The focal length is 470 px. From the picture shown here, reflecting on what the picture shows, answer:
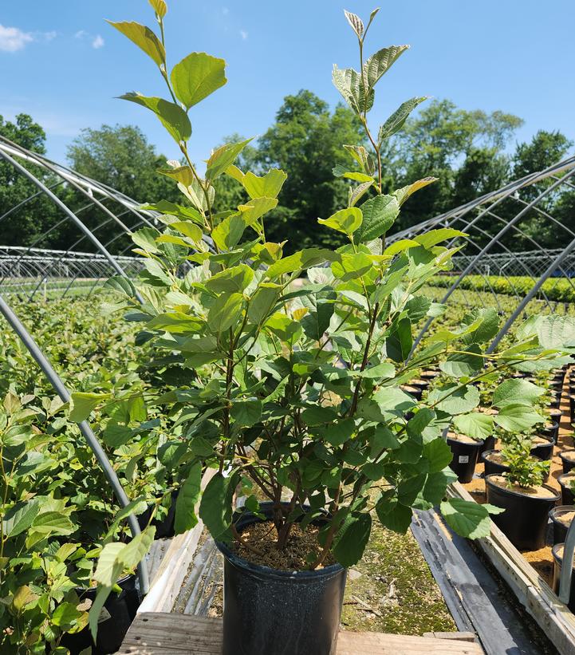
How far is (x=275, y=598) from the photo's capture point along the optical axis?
1.10m

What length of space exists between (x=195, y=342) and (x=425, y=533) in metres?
2.53

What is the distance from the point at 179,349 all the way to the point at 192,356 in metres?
0.03

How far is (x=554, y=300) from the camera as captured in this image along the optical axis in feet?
56.6

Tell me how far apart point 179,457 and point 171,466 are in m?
0.02

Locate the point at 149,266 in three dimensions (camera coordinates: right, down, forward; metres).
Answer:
(-0.28, -0.12, 0.95)

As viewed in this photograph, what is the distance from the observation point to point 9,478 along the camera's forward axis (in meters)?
1.17

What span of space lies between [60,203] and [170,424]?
1874 millimetres

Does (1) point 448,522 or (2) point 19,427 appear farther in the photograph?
(2) point 19,427

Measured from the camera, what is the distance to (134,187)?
41.7 m

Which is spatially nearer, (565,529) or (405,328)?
(405,328)

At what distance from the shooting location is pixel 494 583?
2.37m

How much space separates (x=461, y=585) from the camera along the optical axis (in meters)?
2.32

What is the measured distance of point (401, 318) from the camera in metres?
0.88

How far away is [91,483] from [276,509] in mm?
971

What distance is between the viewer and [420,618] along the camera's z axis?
207 cm

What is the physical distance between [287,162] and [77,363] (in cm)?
3407

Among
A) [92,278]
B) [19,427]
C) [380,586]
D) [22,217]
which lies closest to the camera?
[19,427]

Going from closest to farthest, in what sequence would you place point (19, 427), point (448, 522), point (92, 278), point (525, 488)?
point (448, 522) → point (19, 427) → point (525, 488) → point (92, 278)

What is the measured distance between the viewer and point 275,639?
44.3 inches

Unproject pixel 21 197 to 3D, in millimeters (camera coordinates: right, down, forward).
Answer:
(-18599, -9104, 32812)

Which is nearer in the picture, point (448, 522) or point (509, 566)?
point (448, 522)

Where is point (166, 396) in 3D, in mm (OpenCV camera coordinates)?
(-224, 127, 867)
